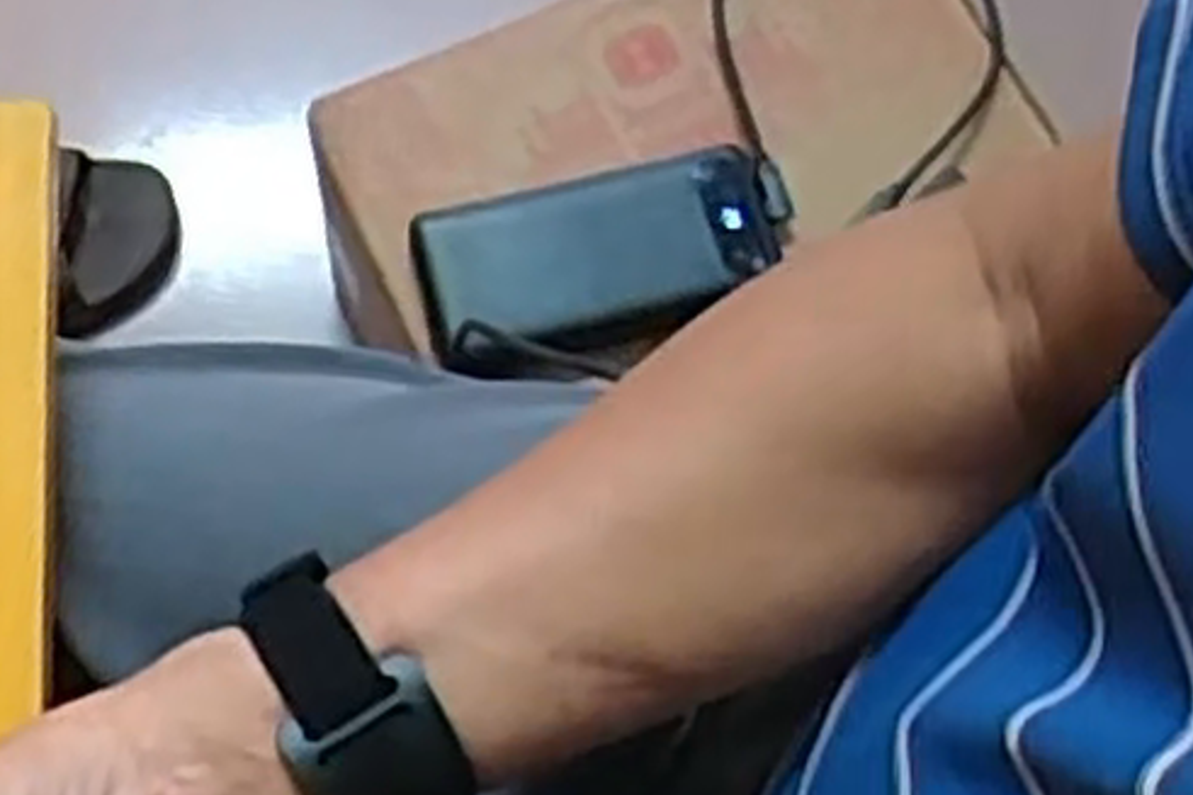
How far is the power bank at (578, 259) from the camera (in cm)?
79.4
